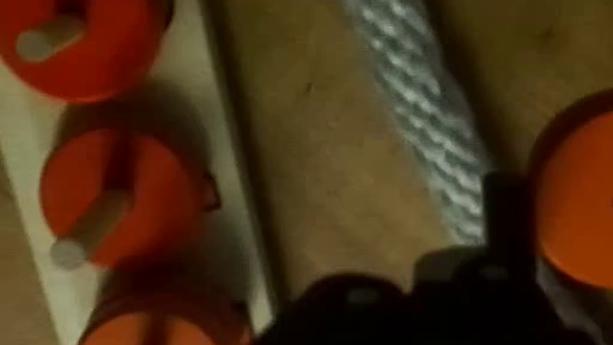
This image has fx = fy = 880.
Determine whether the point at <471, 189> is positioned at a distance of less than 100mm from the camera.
No.
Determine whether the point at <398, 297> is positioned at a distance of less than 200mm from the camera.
Yes.
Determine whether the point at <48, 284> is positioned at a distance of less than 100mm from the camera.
No.
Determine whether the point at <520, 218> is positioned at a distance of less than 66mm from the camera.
No.
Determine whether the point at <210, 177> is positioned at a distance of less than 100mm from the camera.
No.
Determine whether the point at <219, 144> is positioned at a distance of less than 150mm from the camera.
No.
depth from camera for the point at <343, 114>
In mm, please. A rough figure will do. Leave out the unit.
227
